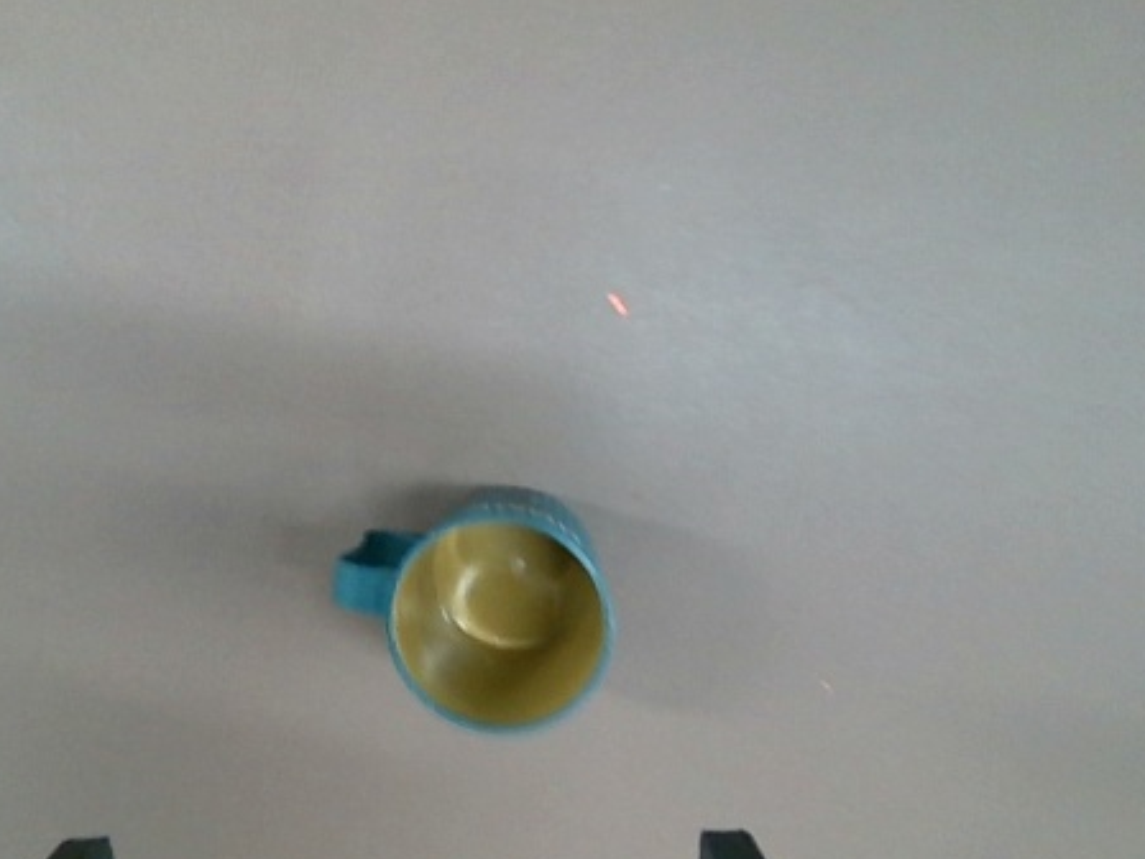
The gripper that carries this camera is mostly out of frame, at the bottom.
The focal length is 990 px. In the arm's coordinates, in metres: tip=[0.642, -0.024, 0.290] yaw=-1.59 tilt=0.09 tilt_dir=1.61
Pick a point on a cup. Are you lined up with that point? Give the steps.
Cup: at (494, 599)
Going straight down, the gripper lands at: (501, 547)
Gap right in the picture ≈ -0.004 m
Gap up in the picture ≈ -0.023 m
Picture right, in the arm's axes = (cos(yaw), sin(yaw)) = (cos(-1.59), sin(-1.59)) = (-0.019, -1.000)
Picture up, in the arm's axes = (-sin(yaw), cos(yaw)) = (1.000, -0.019)
Move = gap right · picture right + gap up · picture up = -0.004 · (-0.019, -1.000) + (-0.023) · (1.000, -0.019) = (-0.023, 0.004) m
New position = tip + move = (0.642, -0.024) + (-0.023, 0.004) = (0.619, -0.020) m
Distance to move = √((-0.023)² + 0.004²) = 0.023 m
Lined up (within 0.02 m)? 0.023 ≥ 0.02, so no
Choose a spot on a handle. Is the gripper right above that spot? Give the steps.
Handle: at (369, 573)
Going straight down, the gripper lands at: (501, 547)
Gap right in the picture ≈ -0.046 m
Gap up in the picture ≈ 0.003 m
Picture right, in the arm's axes = (cos(yaw), sin(yaw)) = (cos(-1.59), sin(-1.59)) = (-0.019, -1.000)
Picture up, in the arm's axes = (-sin(yaw), cos(yaw)) = (1.000, -0.019)
Move = gap right · picture right + gap up · picture up = -0.046 · (-0.019, -1.000) + 0.003 · (1.000, -0.019) = (0.004, 0.046) m
New position = tip + move = (0.642, -0.024) + (0.004, 0.046) = (0.646, 0.022) m
Distance to move = √(0.004² + 0.046²) = 0.046 m
Lined up (within 0.02 m)? 0.046 ≥ 0.02, so no
